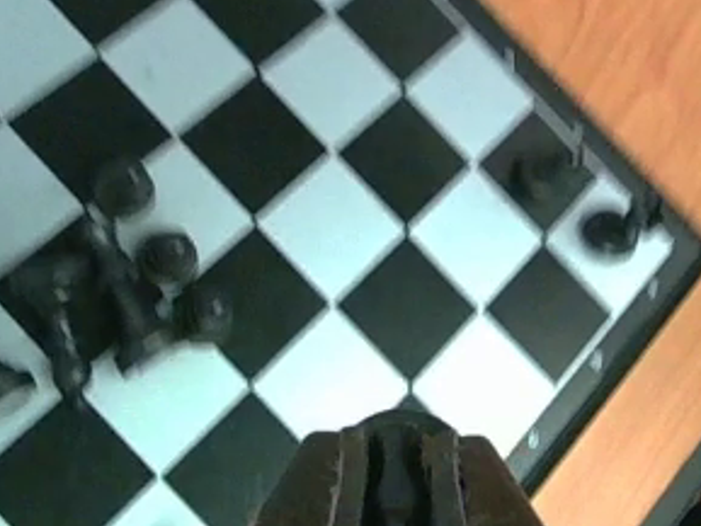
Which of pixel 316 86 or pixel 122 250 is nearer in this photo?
pixel 122 250

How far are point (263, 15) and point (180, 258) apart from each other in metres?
0.080

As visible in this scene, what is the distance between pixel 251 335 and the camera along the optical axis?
0.258 m

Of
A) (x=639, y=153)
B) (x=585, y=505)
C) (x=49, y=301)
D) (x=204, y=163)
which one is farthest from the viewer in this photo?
(x=639, y=153)

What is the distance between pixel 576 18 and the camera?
1.083 ft

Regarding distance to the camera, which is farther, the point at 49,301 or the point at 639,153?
the point at 639,153

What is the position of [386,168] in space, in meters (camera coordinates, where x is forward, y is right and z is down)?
(0.279, 0.011, -0.028)

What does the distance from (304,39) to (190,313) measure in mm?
91

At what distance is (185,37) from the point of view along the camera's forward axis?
0.885 ft

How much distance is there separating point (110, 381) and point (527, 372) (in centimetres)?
11.6

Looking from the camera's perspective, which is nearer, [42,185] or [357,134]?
[42,185]

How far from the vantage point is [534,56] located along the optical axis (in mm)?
303

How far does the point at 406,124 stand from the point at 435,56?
0.026m

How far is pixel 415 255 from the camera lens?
276mm

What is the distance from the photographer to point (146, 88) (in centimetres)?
26.3

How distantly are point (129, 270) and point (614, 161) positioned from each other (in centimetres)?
15.8

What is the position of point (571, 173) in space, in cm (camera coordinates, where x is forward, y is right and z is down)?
(29.7, 7.0, -2.9)

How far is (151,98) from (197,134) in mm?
16

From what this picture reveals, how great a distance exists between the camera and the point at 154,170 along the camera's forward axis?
26.0 cm

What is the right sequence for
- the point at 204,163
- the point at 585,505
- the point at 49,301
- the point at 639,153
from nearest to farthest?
the point at 49,301 → the point at 204,163 → the point at 585,505 → the point at 639,153

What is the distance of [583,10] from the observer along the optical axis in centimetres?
33.2

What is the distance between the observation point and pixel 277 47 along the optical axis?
27.8 centimetres

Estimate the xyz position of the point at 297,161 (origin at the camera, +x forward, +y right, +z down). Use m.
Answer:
(0.272, -0.015, -0.030)
